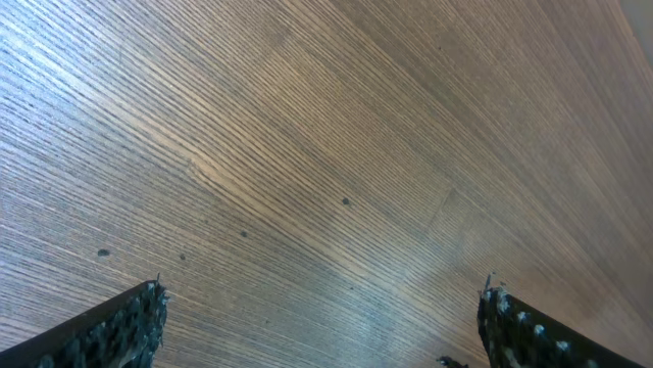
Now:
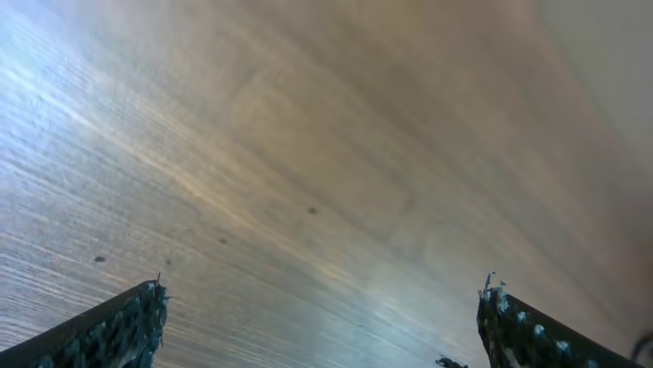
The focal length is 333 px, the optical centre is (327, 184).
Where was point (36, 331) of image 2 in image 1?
[32, 332]
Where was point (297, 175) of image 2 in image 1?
[330, 160]
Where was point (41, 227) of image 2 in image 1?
[34, 214]
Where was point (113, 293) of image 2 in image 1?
[118, 291]
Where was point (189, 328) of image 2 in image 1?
[204, 330]
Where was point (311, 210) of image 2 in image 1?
[343, 200]
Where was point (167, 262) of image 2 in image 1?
[181, 256]
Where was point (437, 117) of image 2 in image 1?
[489, 97]
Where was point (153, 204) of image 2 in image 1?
[165, 190]
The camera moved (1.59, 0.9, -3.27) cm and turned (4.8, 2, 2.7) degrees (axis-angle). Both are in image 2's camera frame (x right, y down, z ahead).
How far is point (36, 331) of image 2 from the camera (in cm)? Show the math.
Match in image 1: (32, 332)
Lens distortion: small
With the camera's turn undone = (32, 332) rotated by (-4.8, -2, -2.7) degrees = (5, 388)
Shift in y = 388 - 331 = 57 px
Pixels from centre = 388 - 184 = 204 px
Depth = (focal length · move down - pixels from centre · move ahead) / shift = (333 · 0.9 - 204 · (-3.27)) / 57 = (299.7 - (-667.08)) / 57 = 966.78 / 57 = 17.0 cm
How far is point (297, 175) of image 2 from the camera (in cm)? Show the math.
Match in image 1: (330, 160)
Lens distortion: small
With the camera's turn undone = (330, 160) rotated by (-4.8, -2, -2.7) degrees = (318, 188)
Shift in x = 318 - 297 = 21 px
Pixels from centre = 318 - 327 = -9 px
Depth = (focal length · move right - pixels from centre · move ahead) / shift = (333 · 1.59 - (-9) · (-3.27)) / 21 = (529.47 - 29.43) / 21 = 500.04 / 21 = 23.8 cm
